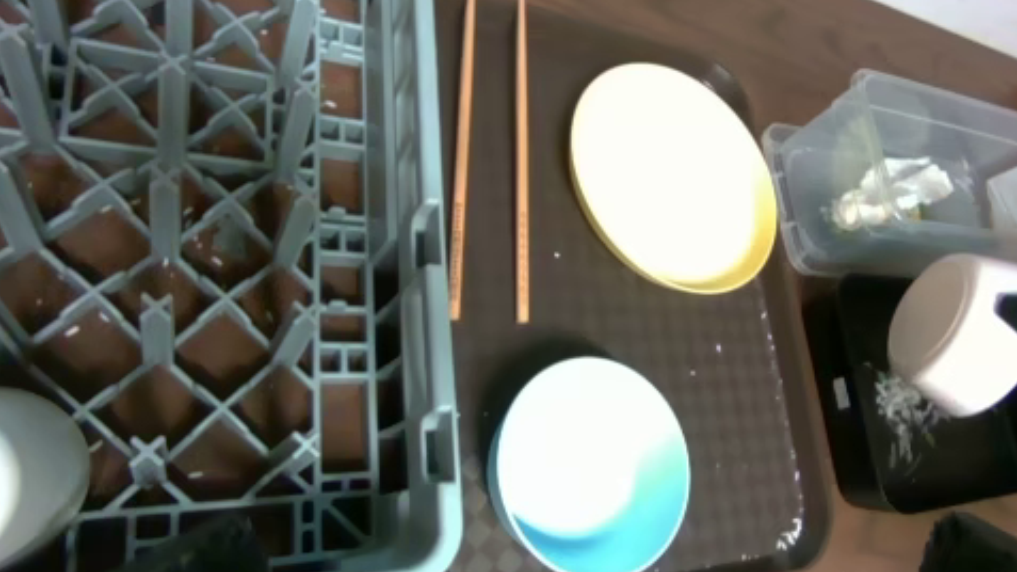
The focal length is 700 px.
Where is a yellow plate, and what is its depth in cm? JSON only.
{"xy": [668, 163], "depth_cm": 52.8}
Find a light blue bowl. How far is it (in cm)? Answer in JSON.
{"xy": [587, 402], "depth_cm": 41.5}
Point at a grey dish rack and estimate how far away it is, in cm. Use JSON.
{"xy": [261, 82], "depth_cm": 37.8}
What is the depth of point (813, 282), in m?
0.577
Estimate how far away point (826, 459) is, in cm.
52.3
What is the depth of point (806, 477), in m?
0.508
